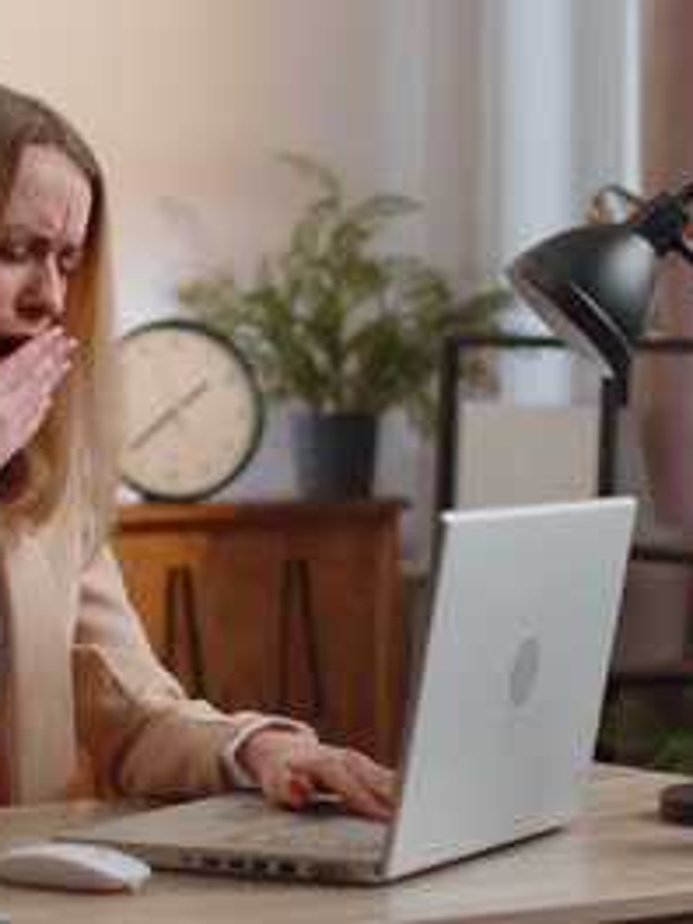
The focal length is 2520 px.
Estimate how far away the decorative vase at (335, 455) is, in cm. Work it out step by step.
Endpoints: (335, 412), (335, 499)
Physical span: about 17.4 cm
Span in the image = 499 - 412 = 87 px
Depth = focal length * physical span / span in the image = 2520 * 17.4 / 87 = 504.0 cm
